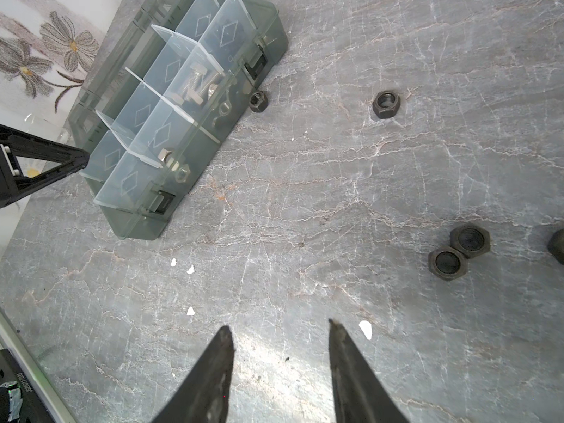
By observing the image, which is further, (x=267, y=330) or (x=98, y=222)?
(x=98, y=222)

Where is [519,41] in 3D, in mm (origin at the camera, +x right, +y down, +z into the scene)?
(193, -130, 191)

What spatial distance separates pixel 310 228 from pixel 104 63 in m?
0.551

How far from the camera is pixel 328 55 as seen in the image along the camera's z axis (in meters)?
0.265

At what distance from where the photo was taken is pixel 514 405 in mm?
149

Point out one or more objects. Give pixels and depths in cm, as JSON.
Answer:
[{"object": "box", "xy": [141, 225], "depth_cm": 27.4}]

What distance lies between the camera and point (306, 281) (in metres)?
0.217

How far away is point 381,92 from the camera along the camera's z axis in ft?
0.710

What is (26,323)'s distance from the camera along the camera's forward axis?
0.389m

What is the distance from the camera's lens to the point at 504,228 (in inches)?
6.67

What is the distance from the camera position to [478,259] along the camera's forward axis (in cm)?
17.2

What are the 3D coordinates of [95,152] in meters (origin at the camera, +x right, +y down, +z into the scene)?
(-0.250, -0.075, 0.314)

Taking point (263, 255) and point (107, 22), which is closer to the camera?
point (263, 255)

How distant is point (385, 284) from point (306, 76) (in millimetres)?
221

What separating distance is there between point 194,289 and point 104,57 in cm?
56.3

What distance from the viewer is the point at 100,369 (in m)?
0.297

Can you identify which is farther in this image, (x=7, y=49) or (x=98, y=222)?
(x=7, y=49)

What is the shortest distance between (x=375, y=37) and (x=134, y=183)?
32.5 cm
